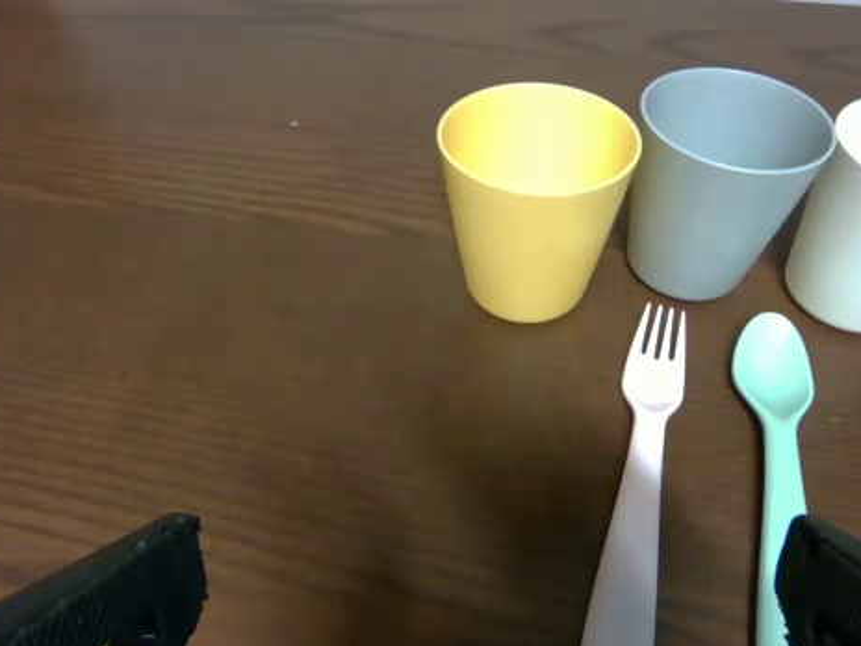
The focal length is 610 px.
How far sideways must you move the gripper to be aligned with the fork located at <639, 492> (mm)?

Roughly 58 millimeters to the right for the fork located at <639, 492>.

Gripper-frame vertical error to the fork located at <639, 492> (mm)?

The TCP, moving up or down in gripper coordinates to center on the fork located at <639, 492>, needs to go 76 millimeters down.

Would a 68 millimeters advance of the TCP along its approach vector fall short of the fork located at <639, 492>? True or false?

True.

